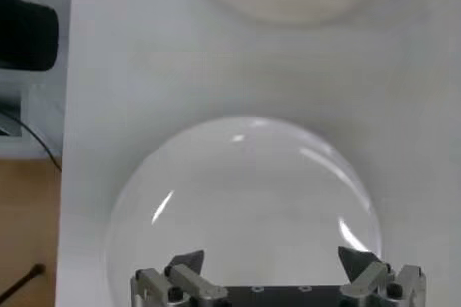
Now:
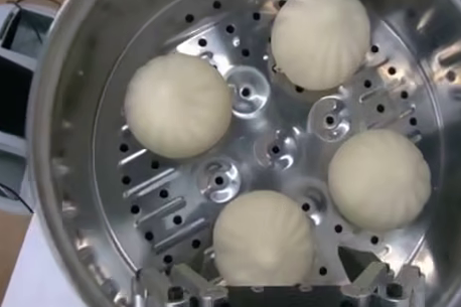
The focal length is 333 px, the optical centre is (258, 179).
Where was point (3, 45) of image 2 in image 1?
out of view
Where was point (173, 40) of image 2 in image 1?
out of view
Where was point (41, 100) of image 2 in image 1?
out of view
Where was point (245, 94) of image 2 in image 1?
out of view
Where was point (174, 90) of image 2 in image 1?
out of view
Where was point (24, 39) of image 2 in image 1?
out of view
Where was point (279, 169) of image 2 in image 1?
out of view
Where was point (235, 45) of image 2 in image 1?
out of view
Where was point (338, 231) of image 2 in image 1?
out of view
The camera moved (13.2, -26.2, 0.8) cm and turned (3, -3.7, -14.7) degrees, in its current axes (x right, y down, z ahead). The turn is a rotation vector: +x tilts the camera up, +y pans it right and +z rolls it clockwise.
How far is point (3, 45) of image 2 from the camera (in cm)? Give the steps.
In image 1: out of view, so can't triangulate
Estimated depth ≈ 87.3 cm
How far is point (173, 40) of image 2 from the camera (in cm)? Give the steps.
In image 1: out of view, so can't triangulate
Estimated depth ≈ 26.0 cm
